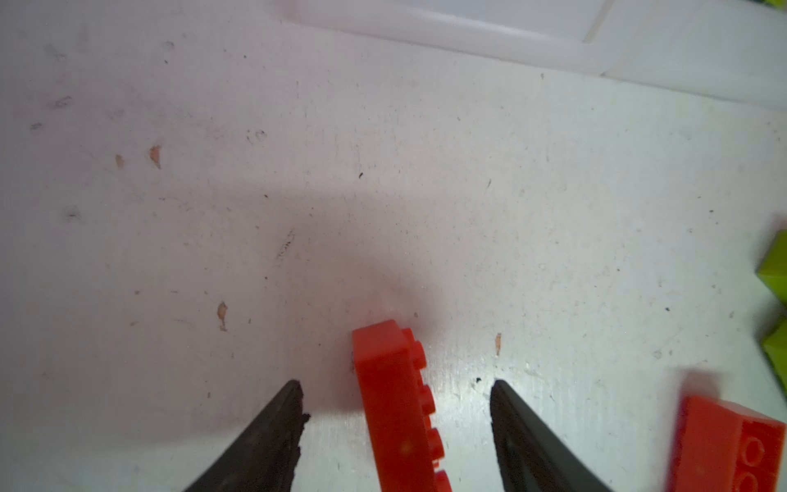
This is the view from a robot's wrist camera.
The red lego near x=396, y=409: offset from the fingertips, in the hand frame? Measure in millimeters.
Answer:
To land the fingertips on the red lego near x=396, y=409, translate the gripper 1 mm to the right, 2 mm down and 2 mm back.
